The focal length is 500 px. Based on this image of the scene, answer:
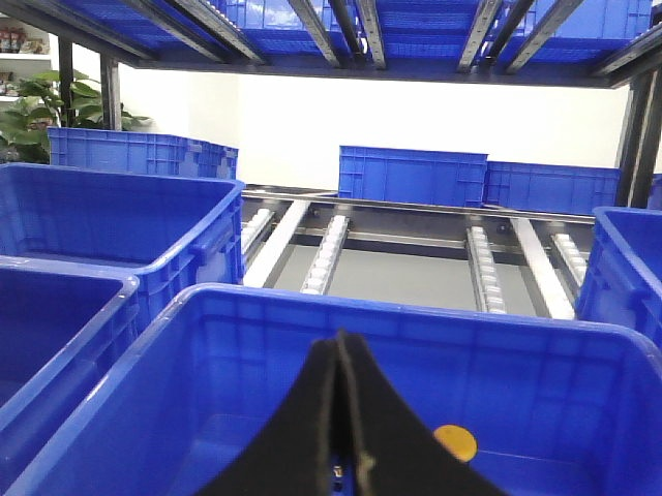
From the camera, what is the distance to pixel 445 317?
18.14 inches

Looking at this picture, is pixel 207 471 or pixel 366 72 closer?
pixel 207 471

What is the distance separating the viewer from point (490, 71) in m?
1.818

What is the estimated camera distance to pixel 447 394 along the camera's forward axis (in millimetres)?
495

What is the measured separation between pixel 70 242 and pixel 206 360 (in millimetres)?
495

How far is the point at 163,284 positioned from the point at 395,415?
1.672 ft

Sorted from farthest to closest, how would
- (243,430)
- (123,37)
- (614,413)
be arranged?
(123,37) > (243,430) > (614,413)

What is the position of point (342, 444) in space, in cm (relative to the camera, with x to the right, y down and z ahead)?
(0.2, 3.9, 9.6)

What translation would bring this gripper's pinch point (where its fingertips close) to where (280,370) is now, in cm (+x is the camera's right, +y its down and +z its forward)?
(-5.6, 10.4, 40.0)

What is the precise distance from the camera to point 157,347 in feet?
1.402

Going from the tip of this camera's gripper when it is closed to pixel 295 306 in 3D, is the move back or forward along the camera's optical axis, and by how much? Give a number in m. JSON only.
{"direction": "forward", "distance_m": 0.365}

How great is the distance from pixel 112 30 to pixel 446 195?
123.5cm

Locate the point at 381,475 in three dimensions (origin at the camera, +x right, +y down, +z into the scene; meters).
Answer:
(0.006, 0.030, 0.065)

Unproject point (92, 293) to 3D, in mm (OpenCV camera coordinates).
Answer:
(-243, 57, 512)

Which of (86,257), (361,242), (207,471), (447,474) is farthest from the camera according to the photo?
(361,242)

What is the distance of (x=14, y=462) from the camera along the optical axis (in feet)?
1.096

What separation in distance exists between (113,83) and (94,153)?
0.651 meters

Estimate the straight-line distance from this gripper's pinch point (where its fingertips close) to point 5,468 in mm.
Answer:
320

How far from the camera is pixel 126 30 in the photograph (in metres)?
1.716

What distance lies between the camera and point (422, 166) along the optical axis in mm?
1410

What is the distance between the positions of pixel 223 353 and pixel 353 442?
46.6 cm

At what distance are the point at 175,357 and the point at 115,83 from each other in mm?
1922

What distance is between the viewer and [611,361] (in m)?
0.451

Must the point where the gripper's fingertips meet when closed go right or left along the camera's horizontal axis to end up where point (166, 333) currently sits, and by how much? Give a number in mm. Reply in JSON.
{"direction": "left", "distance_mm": 147}

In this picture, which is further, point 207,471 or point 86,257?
point 86,257

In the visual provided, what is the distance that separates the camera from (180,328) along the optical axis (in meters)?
0.468

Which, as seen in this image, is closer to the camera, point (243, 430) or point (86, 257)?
point (243, 430)
